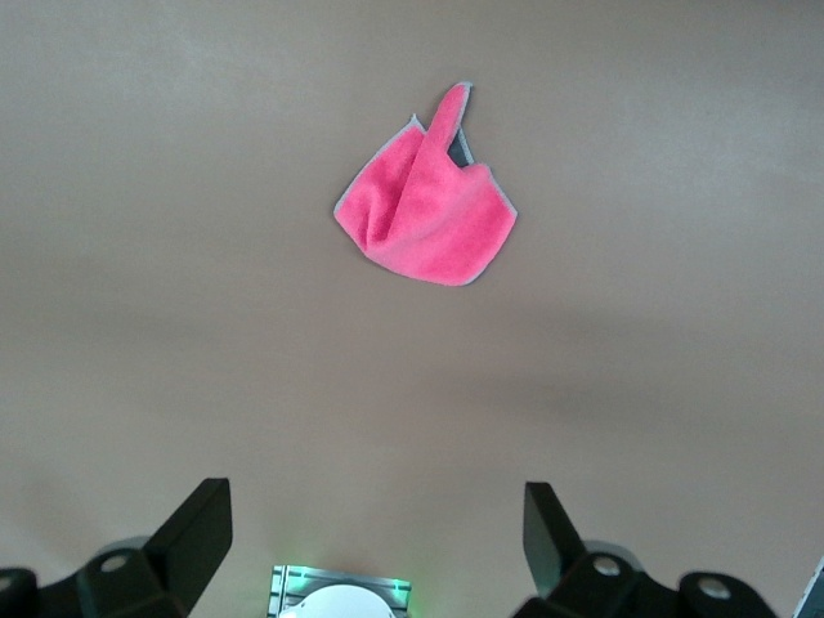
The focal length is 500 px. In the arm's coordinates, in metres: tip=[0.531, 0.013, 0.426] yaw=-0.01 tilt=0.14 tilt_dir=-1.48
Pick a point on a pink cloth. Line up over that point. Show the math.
Pink cloth: at (428, 218)
Where the gripper would land: (396, 270)
Gap right in the picture ≈ 0.034 m
Gap up in the picture ≈ 0.060 m
Picture right, in the arm's axes = (cos(yaw), sin(yaw)) = (cos(-0.01), sin(-0.01)) = (1.000, -0.010)
Picture up, in the arm's axes = (-sin(yaw), cos(yaw)) = (0.010, 1.000)
Move = gap right × picture right + gap up × picture up = 0.034 × (1.000, -0.010) + 0.060 × (0.010, 1.000) = (0.035, 0.060) m
Target = tip + move = (0.531, 0.013) + (0.035, 0.060) = (0.566, 0.073) m
Distance to move = √(0.035² + 0.060²) = 0.069 m
Already lined up (within 0.02 m)? 0.069 ≥ 0.02, so no
